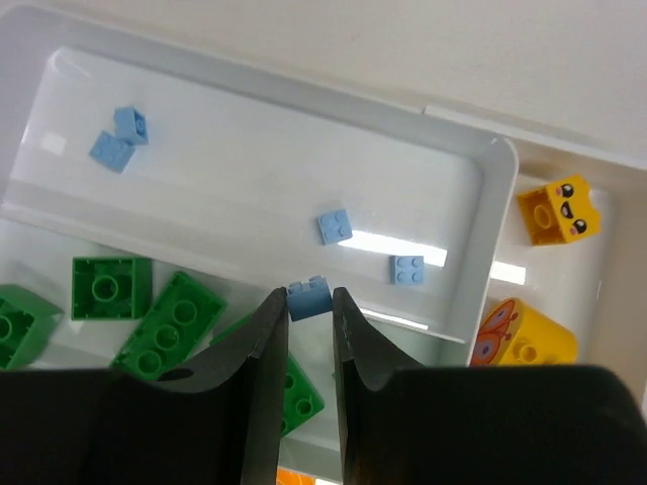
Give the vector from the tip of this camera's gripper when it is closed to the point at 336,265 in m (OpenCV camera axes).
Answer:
(0.011, -0.008, 0.075)

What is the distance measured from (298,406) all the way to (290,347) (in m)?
0.031

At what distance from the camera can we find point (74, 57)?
8.84 inches

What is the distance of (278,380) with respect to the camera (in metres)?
0.128

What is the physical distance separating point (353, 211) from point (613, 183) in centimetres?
13.9

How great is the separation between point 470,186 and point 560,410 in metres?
0.212

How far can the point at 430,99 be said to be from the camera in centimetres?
23.4

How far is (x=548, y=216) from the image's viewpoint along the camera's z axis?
8.22 inches

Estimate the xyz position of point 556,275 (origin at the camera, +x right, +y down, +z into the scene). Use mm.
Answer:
(134, 17, 230)

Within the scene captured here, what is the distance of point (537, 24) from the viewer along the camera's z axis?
0.787ft

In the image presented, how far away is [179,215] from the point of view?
222 mm

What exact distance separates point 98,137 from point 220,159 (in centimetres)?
6.9

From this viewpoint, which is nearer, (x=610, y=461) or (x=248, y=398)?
(x=610, y=461)

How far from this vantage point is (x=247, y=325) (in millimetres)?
105

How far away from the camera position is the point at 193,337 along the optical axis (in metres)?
0.208

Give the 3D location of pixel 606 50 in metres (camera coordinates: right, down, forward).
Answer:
(0.171, -0.119, 0.241)

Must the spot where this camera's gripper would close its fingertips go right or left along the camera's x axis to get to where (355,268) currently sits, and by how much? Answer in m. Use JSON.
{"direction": "right", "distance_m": 0.022}

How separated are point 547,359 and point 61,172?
27.3 cm

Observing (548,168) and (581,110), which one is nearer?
(548,168)

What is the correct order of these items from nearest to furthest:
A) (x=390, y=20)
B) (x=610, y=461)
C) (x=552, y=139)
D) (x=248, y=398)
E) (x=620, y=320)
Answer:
(x=610, y=461), (x=248, y=398), (x=552, y=139), (x=620, y=320), (x=390, y=20)

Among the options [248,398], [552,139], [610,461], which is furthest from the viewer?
[552,139]

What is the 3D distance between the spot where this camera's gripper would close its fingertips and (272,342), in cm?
4.0

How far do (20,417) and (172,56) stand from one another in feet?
0.699

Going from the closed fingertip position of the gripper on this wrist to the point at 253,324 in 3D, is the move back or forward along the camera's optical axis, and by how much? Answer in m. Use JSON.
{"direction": "back", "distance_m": 0.043}

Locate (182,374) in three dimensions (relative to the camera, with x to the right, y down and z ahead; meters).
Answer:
(-0.026, 0.024, 0.073)

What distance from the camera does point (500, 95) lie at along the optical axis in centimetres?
23.6
